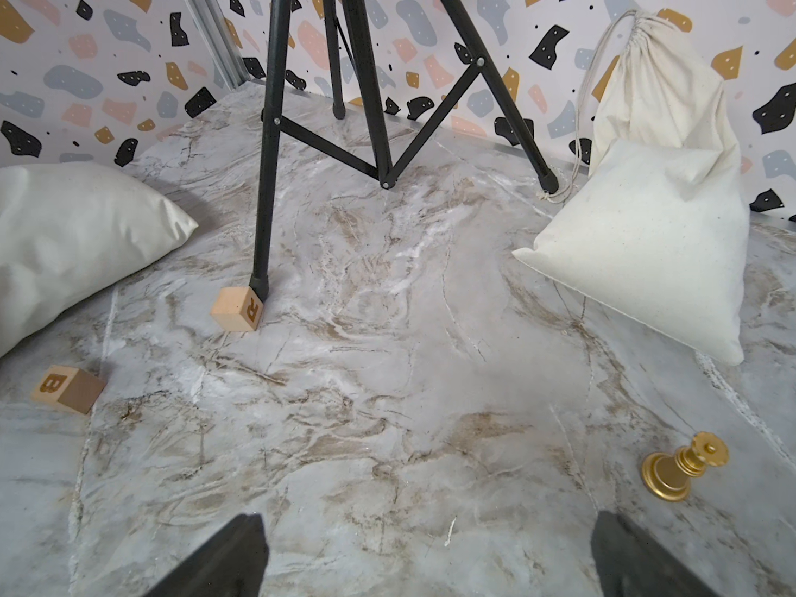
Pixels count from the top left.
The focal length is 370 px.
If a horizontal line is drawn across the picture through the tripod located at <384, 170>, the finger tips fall below it.
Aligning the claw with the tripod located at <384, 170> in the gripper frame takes 5.8 cm to the left and 4.8 cm up.
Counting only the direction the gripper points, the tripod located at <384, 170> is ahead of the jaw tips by 37.7 cm.
